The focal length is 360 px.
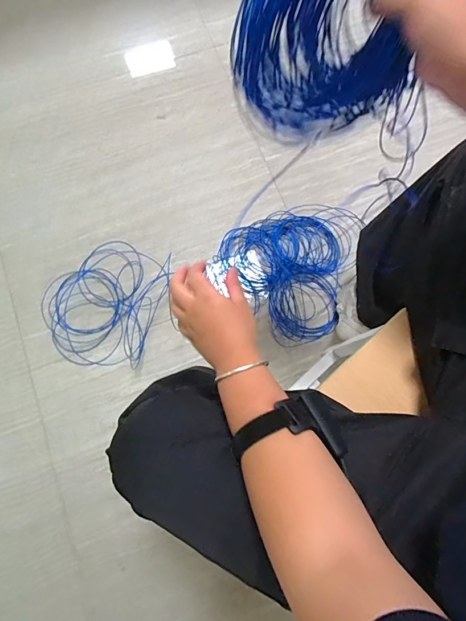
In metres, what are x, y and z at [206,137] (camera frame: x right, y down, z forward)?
(-0.080, -0.525, 1.082)

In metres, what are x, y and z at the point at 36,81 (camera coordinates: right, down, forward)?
(-0.644, -0.749, 1.169)

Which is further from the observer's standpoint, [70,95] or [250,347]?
[70,95]

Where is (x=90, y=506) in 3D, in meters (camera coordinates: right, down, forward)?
(-0.341, 0.467, 0.853)

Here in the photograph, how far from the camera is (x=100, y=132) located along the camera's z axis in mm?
1114

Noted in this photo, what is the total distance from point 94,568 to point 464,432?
87.5cm

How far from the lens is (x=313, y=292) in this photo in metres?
0.981

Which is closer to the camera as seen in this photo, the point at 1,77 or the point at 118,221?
the point at 118,221

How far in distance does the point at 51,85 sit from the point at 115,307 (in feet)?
2.637

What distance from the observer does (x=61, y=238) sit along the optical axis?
103.4 cm

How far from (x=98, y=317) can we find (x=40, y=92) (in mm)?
800

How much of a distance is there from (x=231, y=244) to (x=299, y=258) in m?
0.197

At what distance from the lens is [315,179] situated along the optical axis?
1054mm

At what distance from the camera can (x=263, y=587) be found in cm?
34.5

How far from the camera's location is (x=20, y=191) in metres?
1.065

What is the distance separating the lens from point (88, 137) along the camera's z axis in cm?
111.0

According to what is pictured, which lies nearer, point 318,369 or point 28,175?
point 318,369

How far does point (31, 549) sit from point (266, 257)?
93.2 centimetres

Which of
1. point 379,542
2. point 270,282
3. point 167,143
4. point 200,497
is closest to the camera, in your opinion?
point 379,542

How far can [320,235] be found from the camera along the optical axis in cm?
101.2

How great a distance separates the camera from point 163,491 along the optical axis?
37.2 cm

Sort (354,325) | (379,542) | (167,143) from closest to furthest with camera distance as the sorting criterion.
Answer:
(379,542) → (354,325) → (167,143)

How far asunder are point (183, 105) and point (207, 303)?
94.5 centimetres
